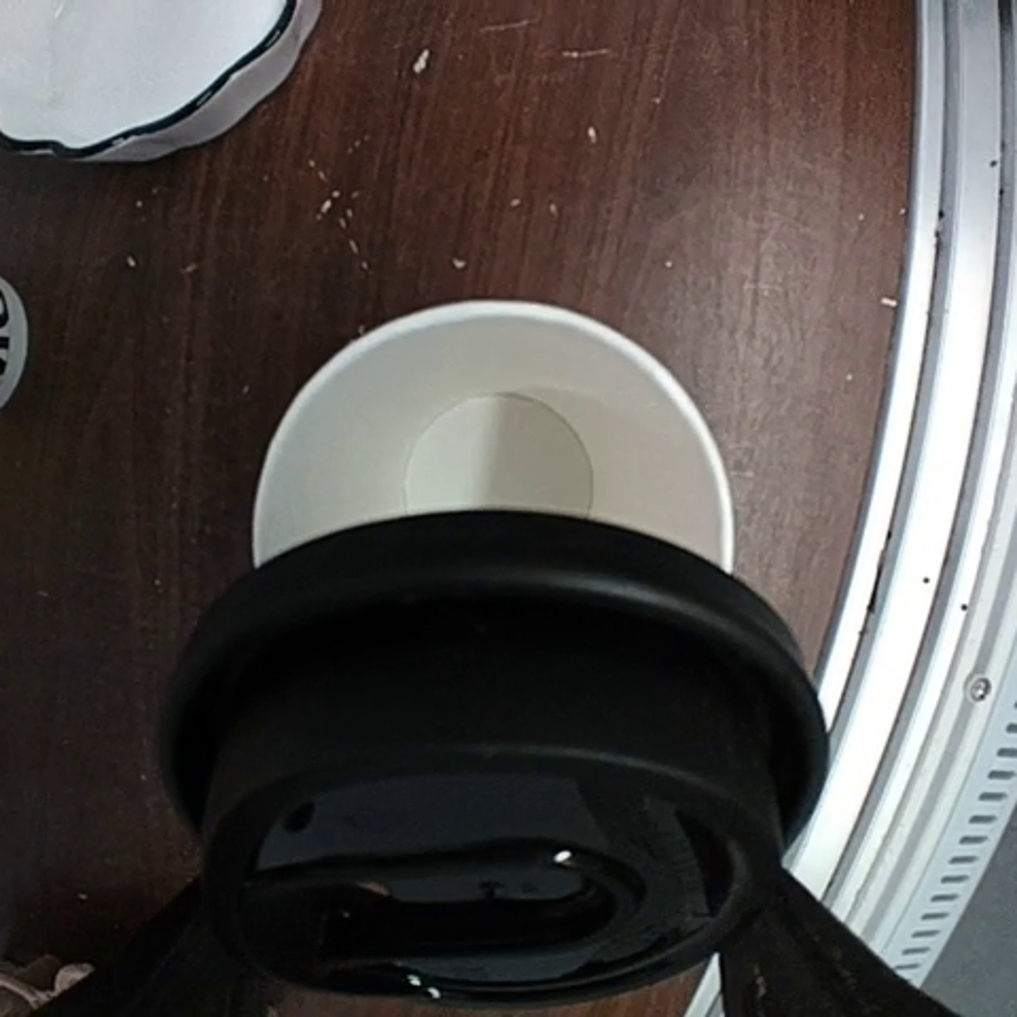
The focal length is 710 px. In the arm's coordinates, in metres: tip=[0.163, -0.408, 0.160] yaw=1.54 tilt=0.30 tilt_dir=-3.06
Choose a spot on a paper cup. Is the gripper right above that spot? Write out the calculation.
Paper cup: pixel (441, 443)
Spot straight below the gripper: (495, 898)
Offset right in the image ≈ -0.022 m
Offset up in the image ≈ 0.062 m
Image right, in the arm's axes = (cos(yaw), sin(yaw)) = (cos(1.54), sin(1.54)) = (0.031, 1.000)
Image up, in the arm's axes = (-sin(yaw), cos(yaw)) = (-1.000, 0.031)
Move = offset right · image right + offset up · image up = -0.022 · (0.031, 1.000) + 0.062 · (-1.000, 0.031) = (-0.063, -0.020) m
Goal = tip + move = (0.163, -0.408) + (-0.063, -0.020) = (0.100, -0.428) m
Distance to move = √((-0.063)² + (-0.020)²) = 0.066 m
Lined up (within 0.02 m)? 0.066 ≥ 0.02, so no
